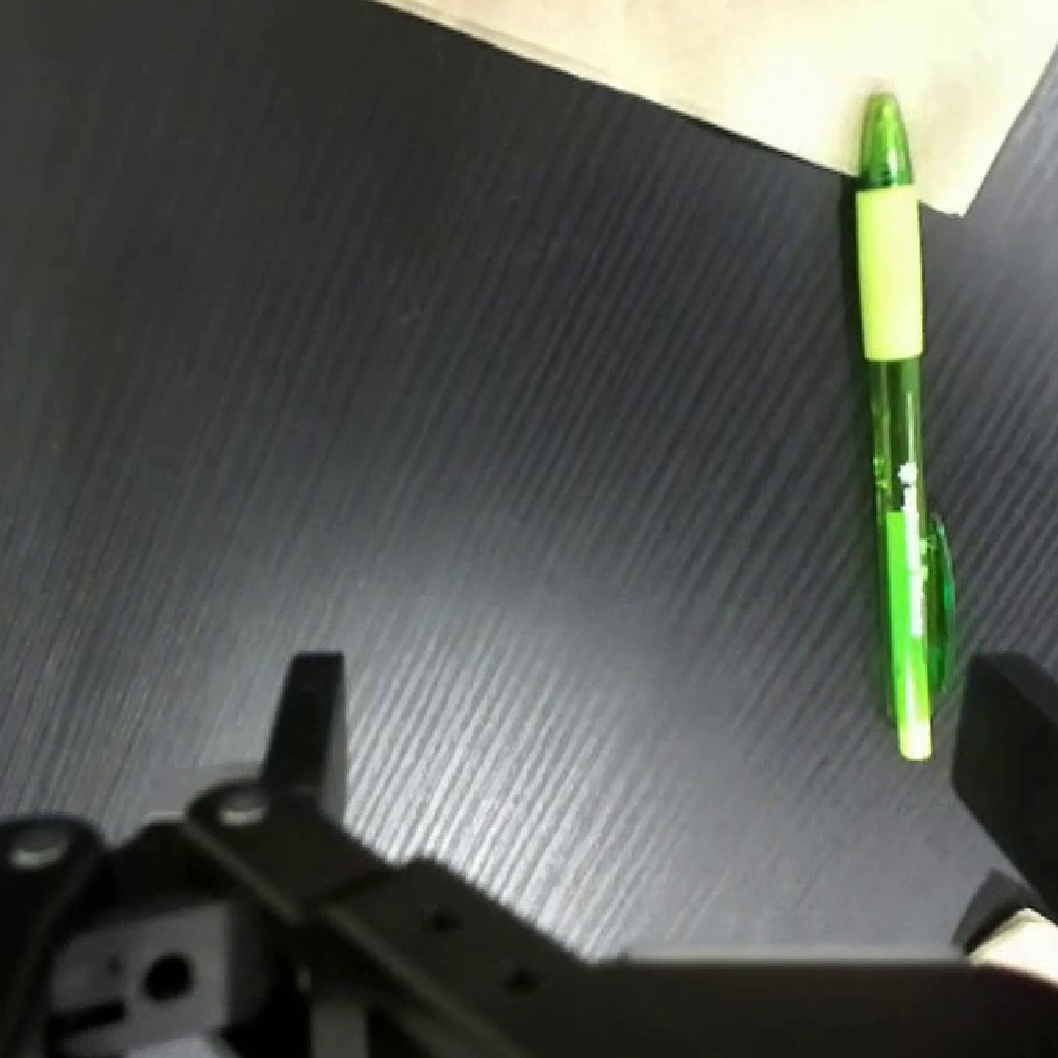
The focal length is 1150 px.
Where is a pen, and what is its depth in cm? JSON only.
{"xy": [886, 197], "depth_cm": 21.5}
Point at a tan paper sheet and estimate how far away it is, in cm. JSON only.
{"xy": [769, 68], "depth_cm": 21.2}
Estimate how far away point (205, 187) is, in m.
0.231
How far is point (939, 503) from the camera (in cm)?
24.1
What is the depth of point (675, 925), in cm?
28.1
